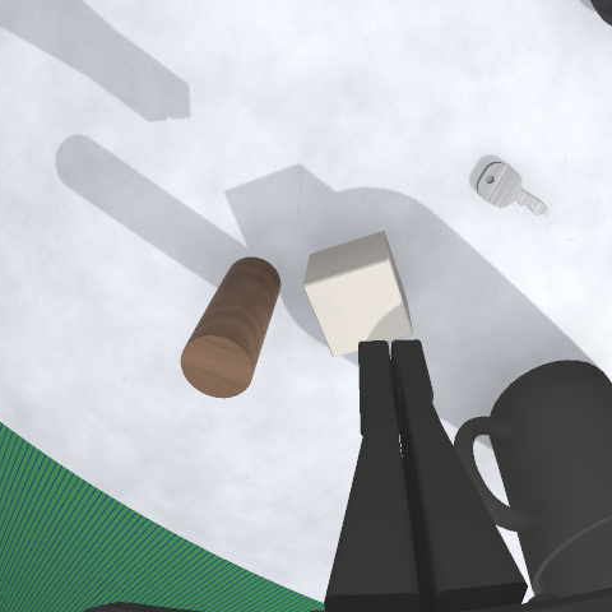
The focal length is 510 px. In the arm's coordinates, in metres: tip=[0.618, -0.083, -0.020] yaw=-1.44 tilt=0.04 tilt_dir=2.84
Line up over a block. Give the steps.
Block: at (357, 293)
Spot straight below the gripper: (383, 293)
Error right in the image: about -0.010 m
Error up in the image: about 0.000 m
Image right, in the arm's axes = (cos(yaw), sin(yaw)) = (cos(-1.44), sin(-1.44)) = (0.130, -0.991)
Image up, in the arm's axes = (-sin(yaw), cos(yaw)) = (0.991, 0.130)
Move = error right * image right + error up * image up = -0.010 * (0.130, -0.991) + 0.000 * (0.991, 0.130) = (-0.001, 0.010) m
Target = tip + move = (0.618, -0.083) + (-0.001, 0.010) = (0.617, -0.073) m
Distance to move = sqrt((-0.001)^2 + 0.010^2) = 0.010 m
Lined up to begin with (within 0.02 m)? 0.010 < 0.02, so yes
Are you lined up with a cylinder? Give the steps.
Cylinder: at (232, 329)
Spot straight below the gripper: (383, 293)
Error right in the image: about -0.056 m
Error up in the image: about 0.001 m
Image right, in the arm's axes = (cos(yaw), sin(yaw)) = (cos(-1.44), sin(-1.44)) = (0.130, -0.991)
Image up, in the arm's axes = (-sin(yaw), cos(yaw)) = (0.991, 0.130)
Move = error right * image right + error up * image up = -0.056 * (0.130, -0.991) + 0.001 * (0.991, 0.130) = (-0.006, 0.056) m
Target = tip + move = (0.618, -0.083) + (-0.006, 0.056) = (0.612, -0.027) m
Distance to move = sqrt((-0.006)^2 + 0.056^2) = 0.056 m
Lined up (within 0.02 m)? 0.056 >= 0.02, so no
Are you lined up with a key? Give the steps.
Key: at (506, 189)
Spot straight below the gripper: (383, 293)
Error right in the image: about 0.060 m
Error up in the image: about 0.036 m
Image right, in the arm's axes = (cos(yaw), sin(yaw)) = (cos(-1.44), sin(-1.44)) = (0.130, -0.991)
Image up, in the arm's axes = (-sin(yaw), cos(yaw)) = (0.991, 0.130)
Move = error right * image right + error up * image up = 0.060 * (0.130, -0.991) + 0.036 * (0.991, 0.130) = (0.043, -0.055) m
Target = tip + move = (0.618, -0.083) + (0.043, -0.055) = (0.661, -0.138) m
Distance to move = sqrt(0.043^2 + (-0.055)^2) = 0.070 m
Lined up (within 0.02 m)? 0.070 >= 0.02, so no
